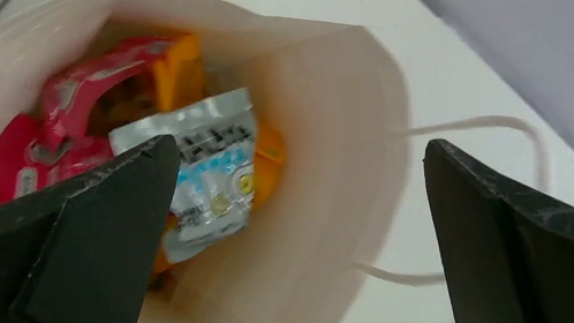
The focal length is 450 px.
[request] Relative to the gripper, is the orange packet at x=179, y=59 on the left? Write 1 for yes and 0 for no.
[reply] 1
[request] Want to know: the red-pink packet at x=53, y=132 or the silver-and-blue packet at x=214, y=163, nearer the gripper tips?
[reply] the silver-and-blue packet
[request] How far in front of the end effector tip, along its axis, is the orange packet at x=179, y=59, in centimeters?
[reply] 12.0cm
